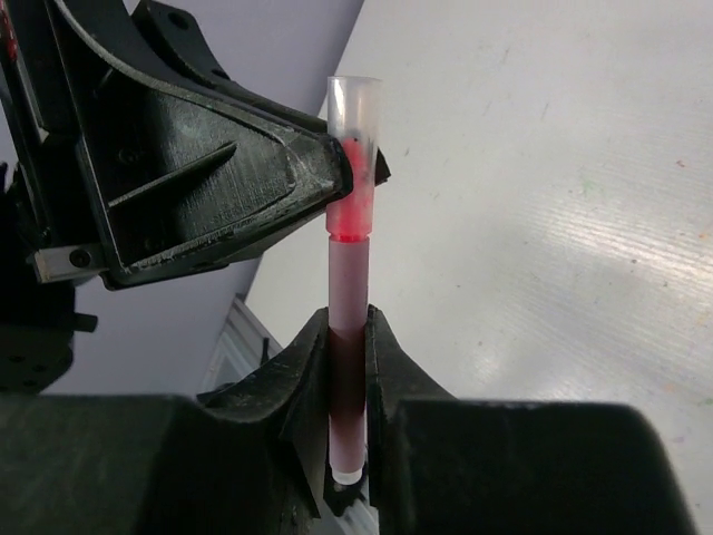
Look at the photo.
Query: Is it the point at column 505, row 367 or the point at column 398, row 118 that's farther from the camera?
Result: the point at column 398, row 118
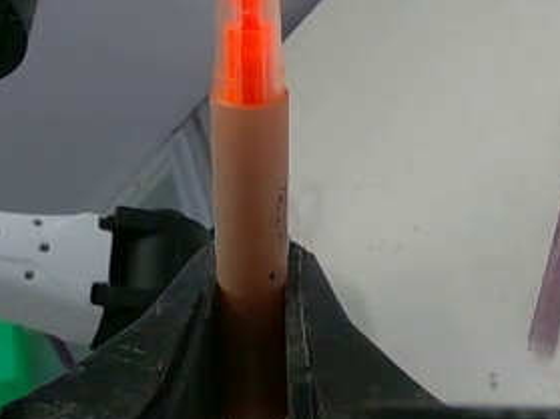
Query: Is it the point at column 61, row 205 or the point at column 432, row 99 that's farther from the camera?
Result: the point at column 61, row 205
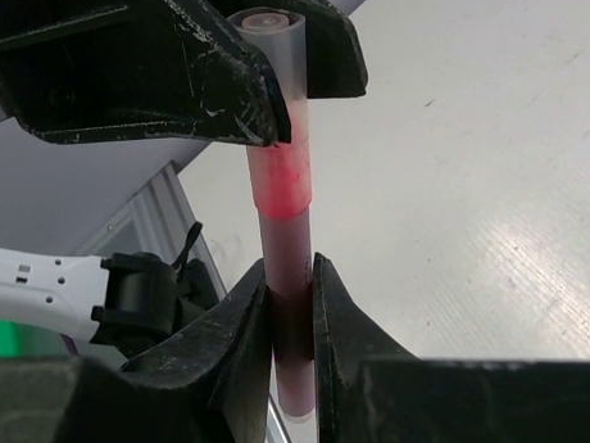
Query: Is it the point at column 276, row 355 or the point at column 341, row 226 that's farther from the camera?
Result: the point at column 341, row 226
